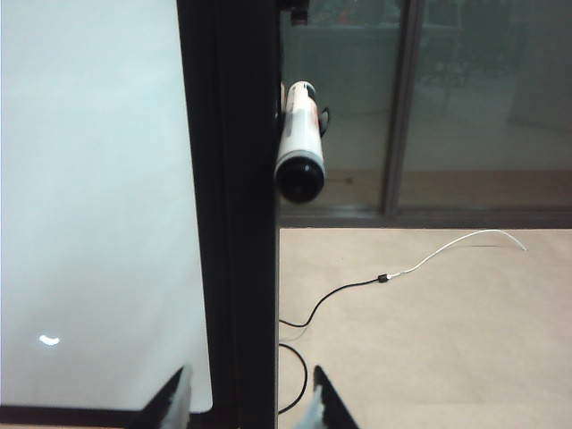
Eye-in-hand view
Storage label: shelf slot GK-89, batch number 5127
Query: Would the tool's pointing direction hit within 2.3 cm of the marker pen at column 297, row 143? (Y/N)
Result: N
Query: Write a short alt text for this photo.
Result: A white cylindrical object with a black end sits beside a black-framed white panel, above a pale floor with a cable on it.
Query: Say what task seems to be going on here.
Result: A gripper seems to be reaching toward a black-framed white panel, perhaps to handle the white marker-like object at its edge, though the exact task isn't clear.
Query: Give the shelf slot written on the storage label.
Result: GK-89
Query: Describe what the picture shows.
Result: A white panel with a thick black frame fills the left side, a white marker-like cylinder with a black end juts out by the frame, and behind it are dark-framed glass panels and a beige floor with a black and white cable, with blurry gripper tips at the bottom edge.
